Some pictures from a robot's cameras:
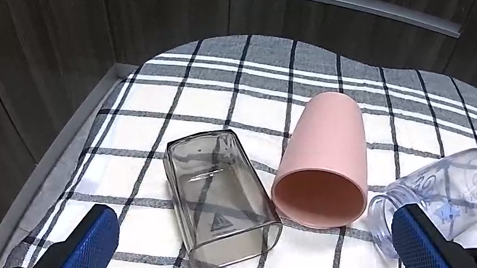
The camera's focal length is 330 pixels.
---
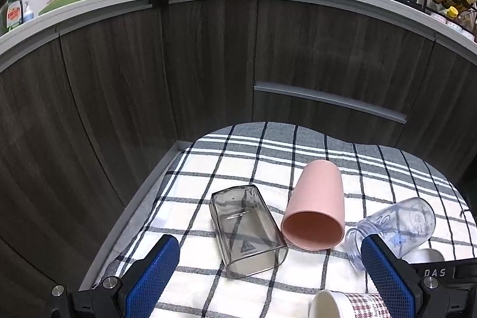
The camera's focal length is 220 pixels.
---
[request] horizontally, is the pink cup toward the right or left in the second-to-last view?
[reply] right
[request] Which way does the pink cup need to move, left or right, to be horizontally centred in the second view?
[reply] left
